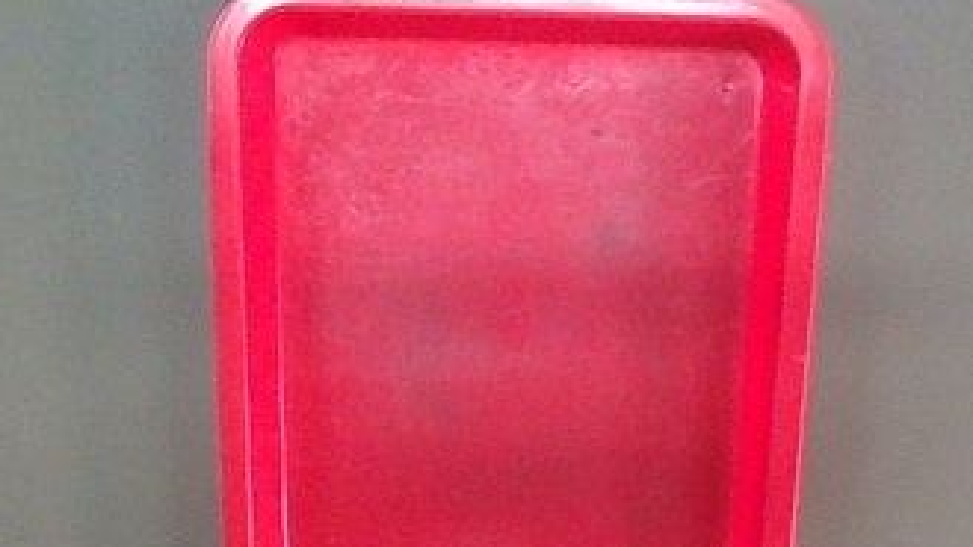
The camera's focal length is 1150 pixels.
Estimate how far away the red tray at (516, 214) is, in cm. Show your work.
Real span ≈ 26.2 cm
Edge pixels: (217, 337), (806, 349)
Span in pixels = √((806 - 217)² + (349 - 337)²) = 589 px
Depth = focal length · real span / span in pixels = 1150 · 26.2 / 589 = 51.2 cm
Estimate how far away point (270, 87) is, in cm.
51.0
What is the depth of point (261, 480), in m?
0.537
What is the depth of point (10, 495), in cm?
56.0
